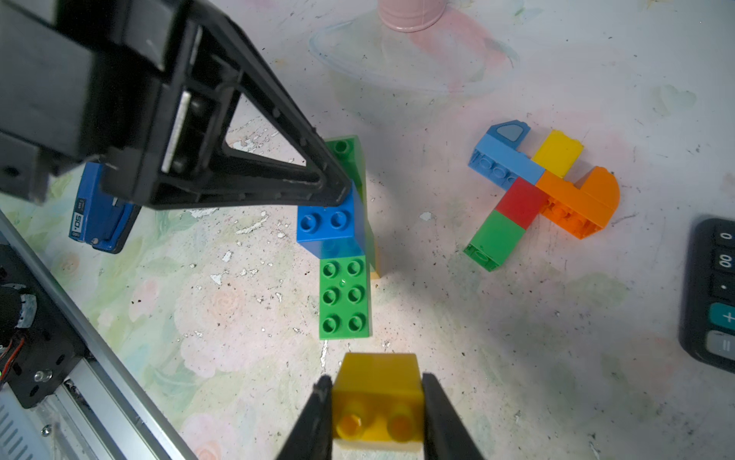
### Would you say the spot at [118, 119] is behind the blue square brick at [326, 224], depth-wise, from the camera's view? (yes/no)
no

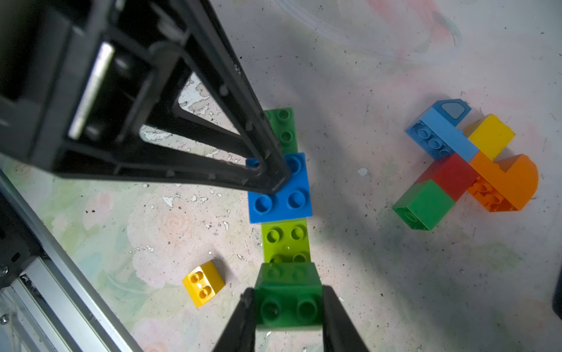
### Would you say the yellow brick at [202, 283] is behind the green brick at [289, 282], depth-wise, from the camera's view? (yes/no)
yes

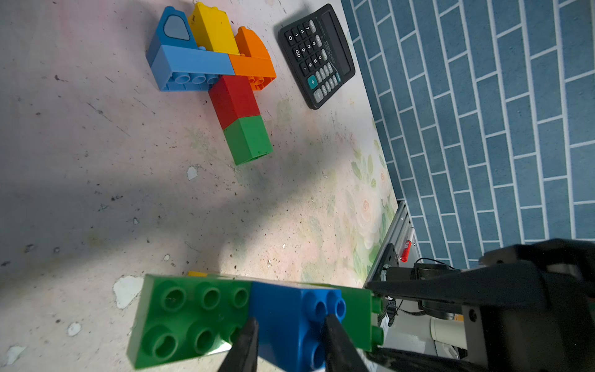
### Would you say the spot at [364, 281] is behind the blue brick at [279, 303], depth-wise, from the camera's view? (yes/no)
yes

